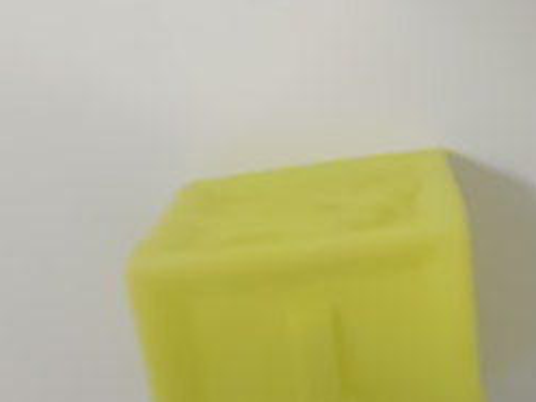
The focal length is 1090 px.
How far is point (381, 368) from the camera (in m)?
0.173
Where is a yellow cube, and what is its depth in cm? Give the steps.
Location: (301, 295)
Edges: (150, 371), (473, 338)
Size in pixels = √((473 - 150)² + (371 - 338)²) = 325 px
Real size ≈ 5.1 cm
Distance from the camera = focal length × real size / size in pixels = 1090 × 5.1 / 325 = 17.1 cm
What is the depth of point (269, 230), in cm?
17.9
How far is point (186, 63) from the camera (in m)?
0.210
